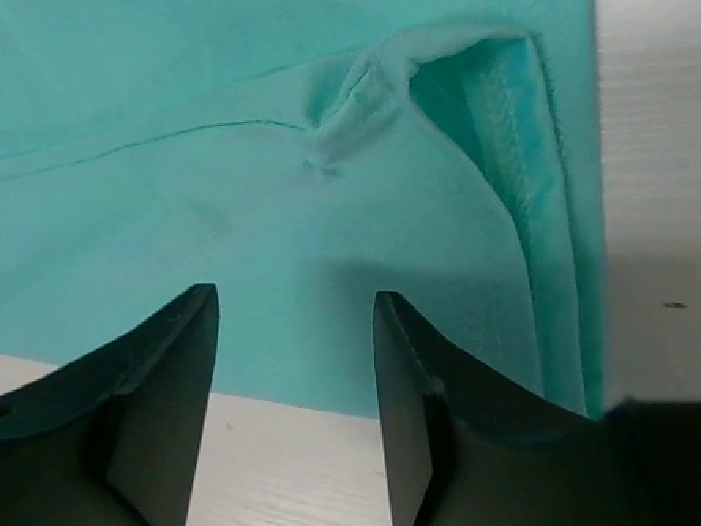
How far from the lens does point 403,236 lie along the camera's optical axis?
6.79 inches

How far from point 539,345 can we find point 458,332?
0.071 feet

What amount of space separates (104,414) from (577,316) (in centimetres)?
11.9

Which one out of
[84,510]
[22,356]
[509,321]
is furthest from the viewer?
[22,356]

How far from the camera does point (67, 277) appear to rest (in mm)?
263

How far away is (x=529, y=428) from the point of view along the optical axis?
7.2cm

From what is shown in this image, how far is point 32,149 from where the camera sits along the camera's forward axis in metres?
0.243

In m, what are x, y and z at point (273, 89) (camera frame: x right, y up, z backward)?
(-0.022, 0.050, -0.174)

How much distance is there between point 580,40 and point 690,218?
46mm

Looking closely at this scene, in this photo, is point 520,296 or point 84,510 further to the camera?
point 520,296

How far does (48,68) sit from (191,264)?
0.304 feet

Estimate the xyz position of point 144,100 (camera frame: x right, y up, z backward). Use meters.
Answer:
(-0.070, 0.055, -0.204)

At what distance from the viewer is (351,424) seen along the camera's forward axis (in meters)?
0.211

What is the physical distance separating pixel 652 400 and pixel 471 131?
0.080 meters

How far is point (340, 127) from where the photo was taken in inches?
6.41

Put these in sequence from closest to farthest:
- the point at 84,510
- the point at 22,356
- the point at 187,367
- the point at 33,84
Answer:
the point at 84,510, the point at 187,367, the point at 33,84, the point at 22,356

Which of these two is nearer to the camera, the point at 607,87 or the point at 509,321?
the point at 607,87

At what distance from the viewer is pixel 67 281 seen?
264mm

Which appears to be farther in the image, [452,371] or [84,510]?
[452,371]

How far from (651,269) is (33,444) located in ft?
0.445

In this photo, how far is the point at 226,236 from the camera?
20.6 centimetres

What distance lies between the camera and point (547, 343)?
163 millimetres

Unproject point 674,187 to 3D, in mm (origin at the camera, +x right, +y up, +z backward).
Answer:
(72, 17, -139)
